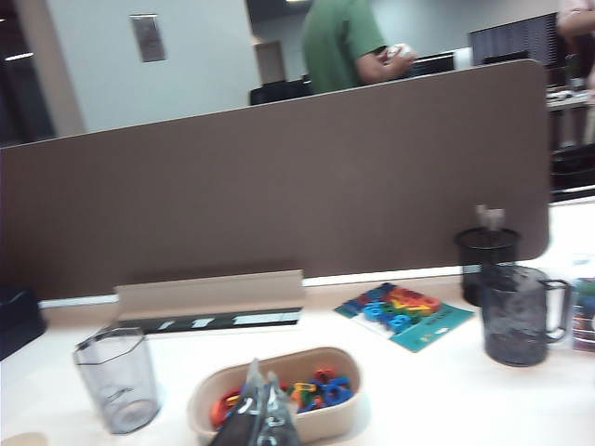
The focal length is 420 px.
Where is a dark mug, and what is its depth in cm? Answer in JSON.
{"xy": [513, 295], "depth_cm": 47.5}
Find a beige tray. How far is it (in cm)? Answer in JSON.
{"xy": [329, 422], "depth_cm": 42.3}
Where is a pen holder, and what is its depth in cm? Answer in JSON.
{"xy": [482, 246], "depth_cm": 61.7}
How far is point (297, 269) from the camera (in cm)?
78.7
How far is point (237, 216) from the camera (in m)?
0.768
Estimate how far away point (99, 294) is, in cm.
87.4
